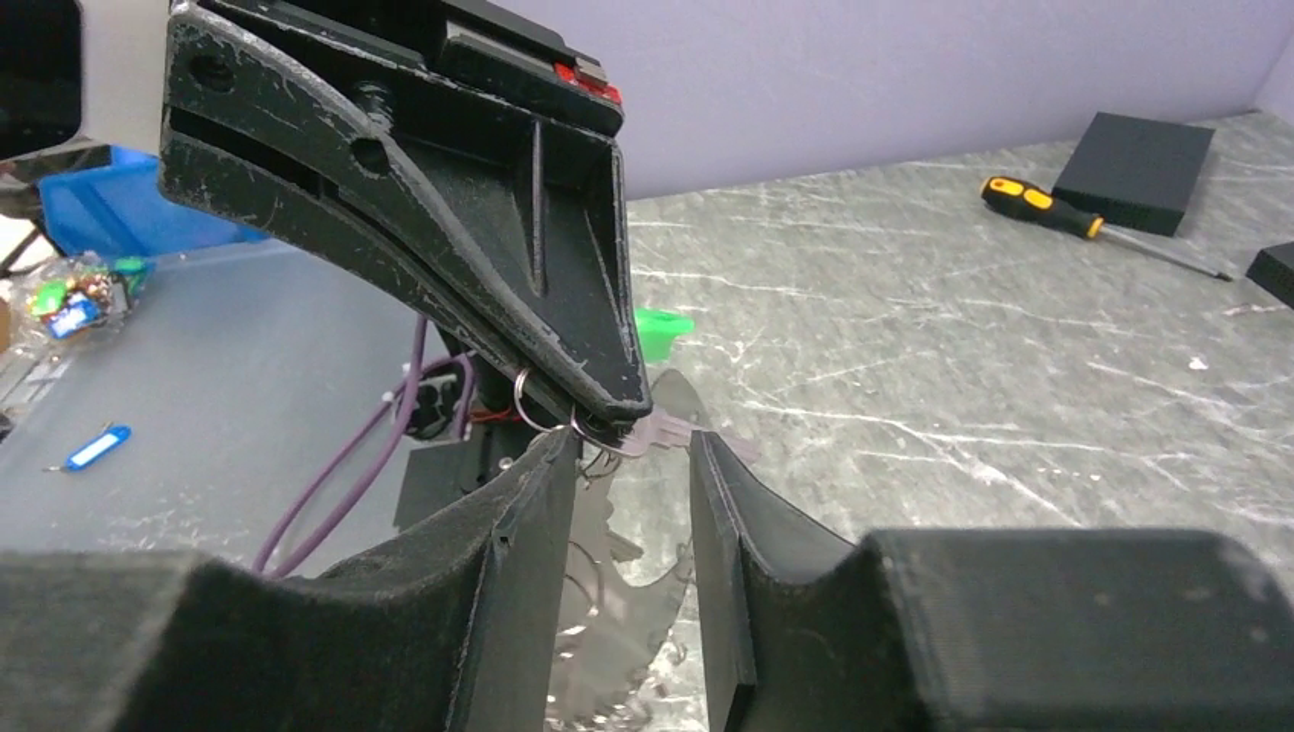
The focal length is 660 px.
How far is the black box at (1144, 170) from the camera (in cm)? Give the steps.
Real size ≈ 10.2 cm
Edges: (1078, 145), (1192, 188)
Size in pixels = √((1192 - 1078)² + (188 - 145)²) = 122 px
Depth = focal length · real size / size in pixels = 660 · 10.2 / 122 = 55.2 cm
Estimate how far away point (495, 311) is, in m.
0.146
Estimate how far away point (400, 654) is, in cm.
5.1
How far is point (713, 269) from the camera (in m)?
0.603
